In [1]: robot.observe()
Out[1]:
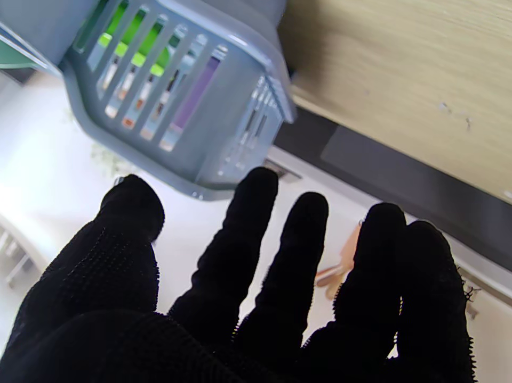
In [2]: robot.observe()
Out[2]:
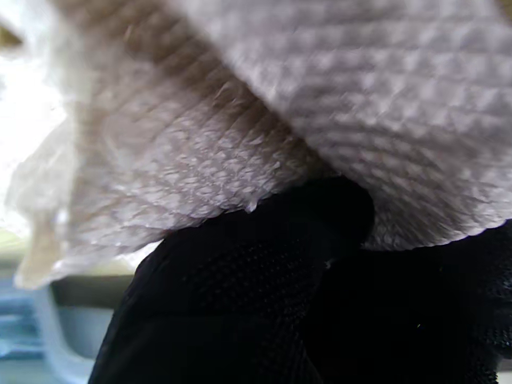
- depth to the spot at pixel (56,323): 19.1 centimetres.
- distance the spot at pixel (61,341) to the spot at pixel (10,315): 9.3 centimetres.
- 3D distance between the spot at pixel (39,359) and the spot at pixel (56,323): 3.3 centimetres.
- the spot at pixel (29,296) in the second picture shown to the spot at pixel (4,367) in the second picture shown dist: 4.2 centimetres.
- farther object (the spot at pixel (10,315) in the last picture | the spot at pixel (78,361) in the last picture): The spot at pixel (10,315) in the last picture.
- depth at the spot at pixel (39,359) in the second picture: 19.9 centimetres.
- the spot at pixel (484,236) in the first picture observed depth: 48.0 centimetres.
